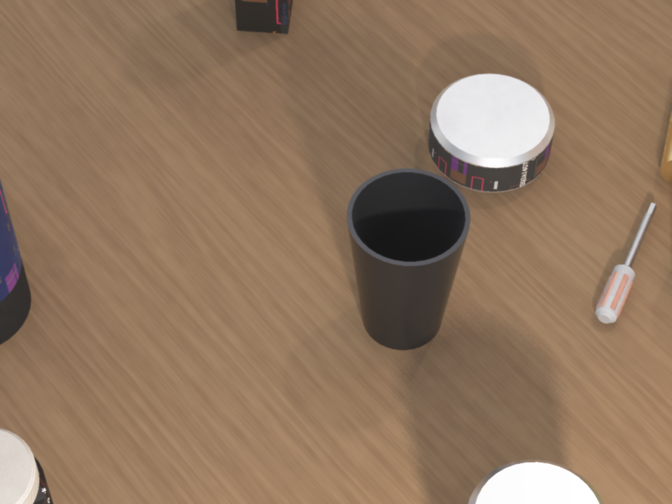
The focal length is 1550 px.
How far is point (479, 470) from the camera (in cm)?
93.4
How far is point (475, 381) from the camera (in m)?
0.971
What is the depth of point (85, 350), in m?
0.984
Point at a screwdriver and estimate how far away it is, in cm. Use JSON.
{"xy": [622, 276], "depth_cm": 100.2}
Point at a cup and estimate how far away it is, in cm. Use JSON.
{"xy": [406, 233], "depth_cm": 97.5}
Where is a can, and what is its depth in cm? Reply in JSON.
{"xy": [491, 132], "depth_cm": 104.8}
